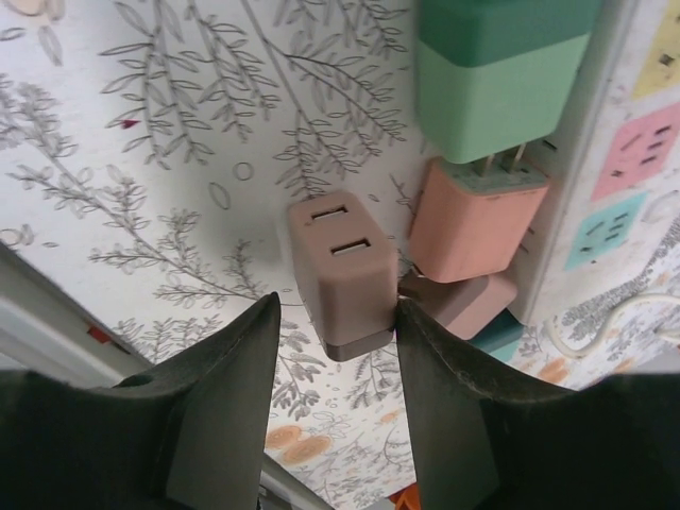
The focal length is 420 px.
Query: If someone looked at this image through the back of the sheet, on which side of the teal plug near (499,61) would they see the white power strip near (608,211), left or right?
Result: left
Query: From the camera's view, the space between the white power strip and the teal plug lies on which side of the teal plug, left or right?
Result: right
Query: If a gradient fades the image to black at its bottom edge, which of the teal plug or the white power strip would be dimmed more?
Result: the white power strip
